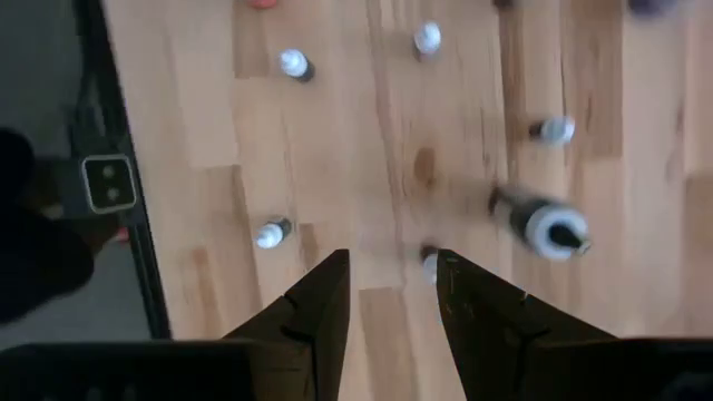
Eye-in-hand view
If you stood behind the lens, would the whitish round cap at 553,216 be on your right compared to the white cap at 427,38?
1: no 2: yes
2
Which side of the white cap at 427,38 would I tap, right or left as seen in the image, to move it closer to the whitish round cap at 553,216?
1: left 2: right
1
